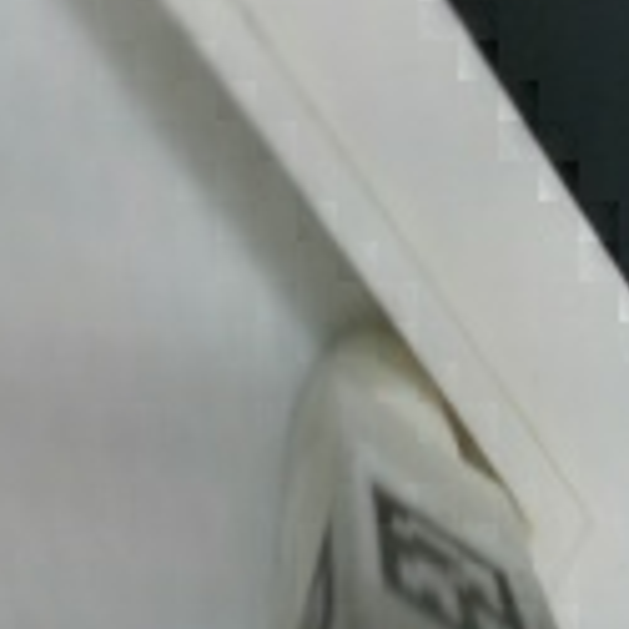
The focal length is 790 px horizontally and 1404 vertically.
* **the spot at 586,445 depth (from camera):** 0.133 metres.
* **the spot at 596,22–the spot at 88,274 distance:** 0.101 metres.
* **measured distance the spot at 611,47 to the spot at 133,208:** 0.093 metres.
